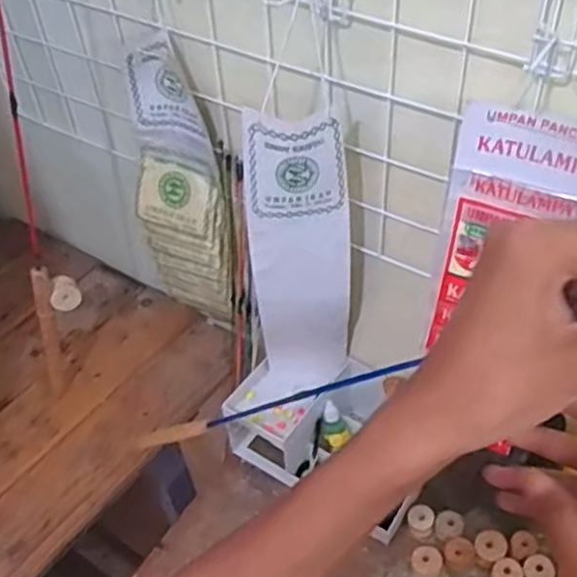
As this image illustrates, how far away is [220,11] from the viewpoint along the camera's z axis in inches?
24.90

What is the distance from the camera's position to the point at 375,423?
0.960 ft

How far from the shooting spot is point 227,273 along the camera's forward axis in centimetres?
80.1

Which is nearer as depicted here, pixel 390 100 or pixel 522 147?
pixel 522 147

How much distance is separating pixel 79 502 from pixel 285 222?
0.377m

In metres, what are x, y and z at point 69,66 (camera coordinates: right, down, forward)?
(-0.233, -0.237, 0.798)

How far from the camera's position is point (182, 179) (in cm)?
75.7

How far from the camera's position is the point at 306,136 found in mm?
558

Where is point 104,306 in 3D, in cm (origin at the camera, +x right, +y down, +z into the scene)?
(-24.0, 2.7, 95.4)

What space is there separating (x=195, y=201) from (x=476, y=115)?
34.6 cm

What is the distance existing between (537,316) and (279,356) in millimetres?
533

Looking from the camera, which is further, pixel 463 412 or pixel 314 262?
pixel 314 262

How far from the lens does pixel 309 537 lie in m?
0.296

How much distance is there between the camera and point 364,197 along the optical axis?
0.665 meters

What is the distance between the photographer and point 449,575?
0.736m

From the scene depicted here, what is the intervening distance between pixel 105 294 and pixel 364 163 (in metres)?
0.476

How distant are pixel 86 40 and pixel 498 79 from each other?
0.431 metres

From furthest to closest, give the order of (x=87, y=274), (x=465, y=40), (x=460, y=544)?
(x=87, y=274)
(x=460, y=544)
(x=465, y=40)

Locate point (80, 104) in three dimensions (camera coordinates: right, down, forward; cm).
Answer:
(-23.5, -20.8, 84.4)

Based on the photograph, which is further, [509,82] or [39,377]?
[39,377]

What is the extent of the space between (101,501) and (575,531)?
22.12 inches

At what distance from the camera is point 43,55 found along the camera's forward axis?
805mm

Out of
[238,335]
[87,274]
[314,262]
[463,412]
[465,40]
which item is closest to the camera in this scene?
[463,412]
